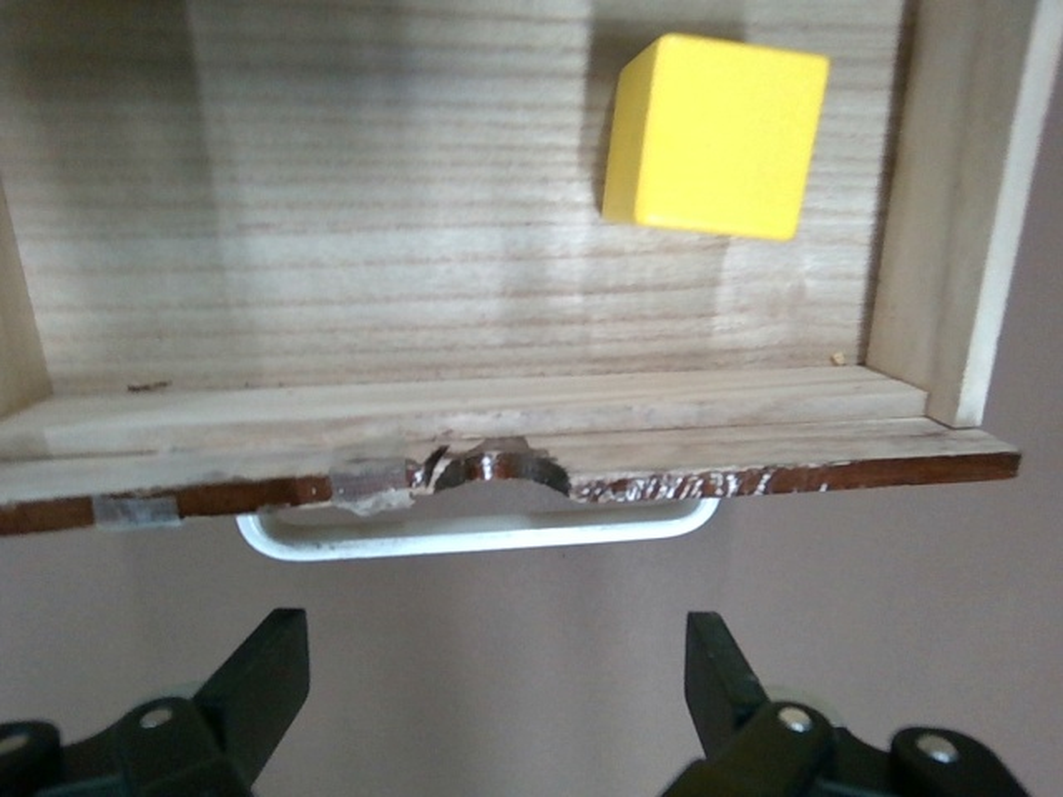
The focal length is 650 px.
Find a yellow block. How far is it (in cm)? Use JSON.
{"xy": [715, 136], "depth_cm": 17.6}
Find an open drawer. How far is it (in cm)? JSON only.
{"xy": [500, 432], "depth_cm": 20.4}
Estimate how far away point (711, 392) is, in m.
0.219
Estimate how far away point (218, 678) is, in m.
0.121
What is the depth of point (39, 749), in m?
0.100
